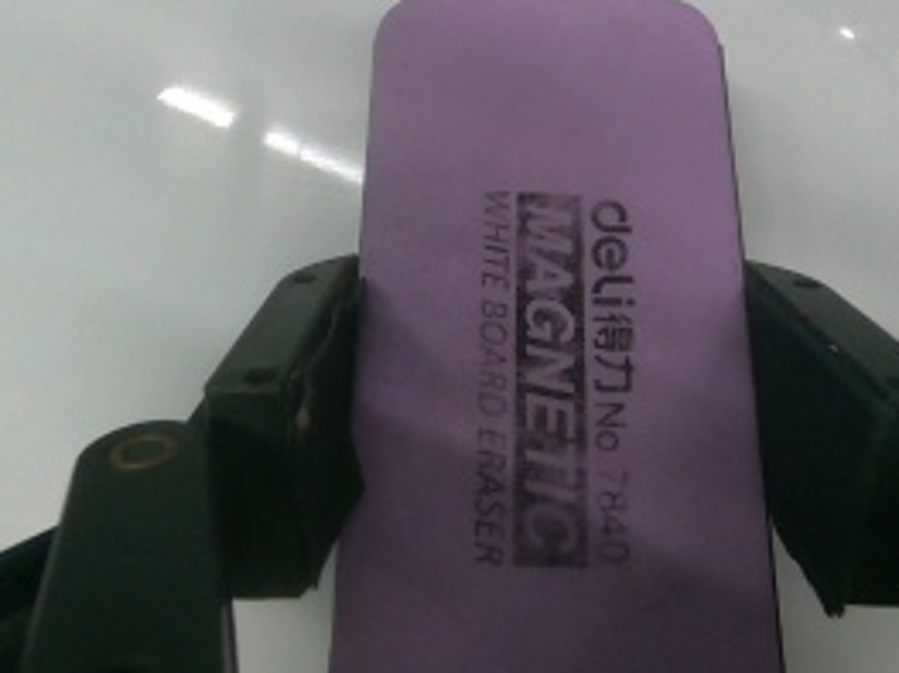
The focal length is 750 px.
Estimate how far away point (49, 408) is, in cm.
11.9
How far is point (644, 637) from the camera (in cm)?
7.6
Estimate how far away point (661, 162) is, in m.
0.09
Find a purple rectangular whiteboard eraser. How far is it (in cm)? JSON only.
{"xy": [555, 565], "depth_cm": 7.9}
